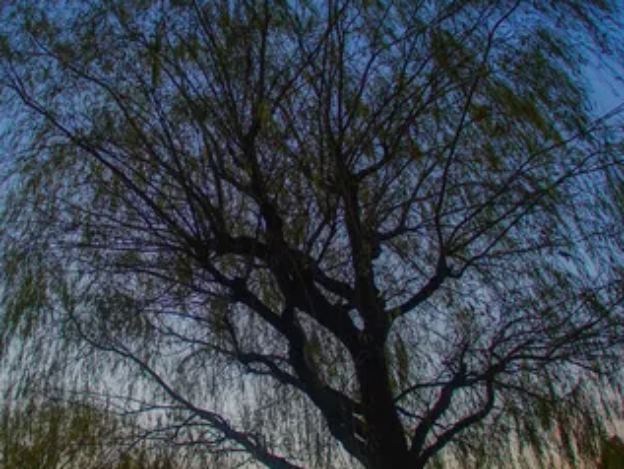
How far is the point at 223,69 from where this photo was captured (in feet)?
13.2

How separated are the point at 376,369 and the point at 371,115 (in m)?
1.83

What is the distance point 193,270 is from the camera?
15.3 ft

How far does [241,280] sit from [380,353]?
46.0 inches

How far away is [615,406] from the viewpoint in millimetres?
4665

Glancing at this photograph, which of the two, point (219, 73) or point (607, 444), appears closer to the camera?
point (219, 73)

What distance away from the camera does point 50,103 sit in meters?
4.09

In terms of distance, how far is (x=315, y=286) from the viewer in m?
4.68

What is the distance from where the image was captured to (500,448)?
16.8ft

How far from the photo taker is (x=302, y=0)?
409 cm

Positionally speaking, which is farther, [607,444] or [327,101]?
[607,444]

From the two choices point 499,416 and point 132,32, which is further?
point 499,416

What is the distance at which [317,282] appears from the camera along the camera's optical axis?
15.2ft

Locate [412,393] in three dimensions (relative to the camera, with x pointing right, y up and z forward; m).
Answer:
(0.77, -1.25, 4.88)

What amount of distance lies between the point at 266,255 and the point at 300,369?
36.0 inches

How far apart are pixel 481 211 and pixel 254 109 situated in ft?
5.48

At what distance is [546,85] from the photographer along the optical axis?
4.03m

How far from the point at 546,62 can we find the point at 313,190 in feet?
5.47

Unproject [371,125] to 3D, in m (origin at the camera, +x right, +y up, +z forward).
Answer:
(0.38, 0.74, 4.12)

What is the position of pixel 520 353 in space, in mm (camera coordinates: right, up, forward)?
(1470, -852, 4528)

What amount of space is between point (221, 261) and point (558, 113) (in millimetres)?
2642
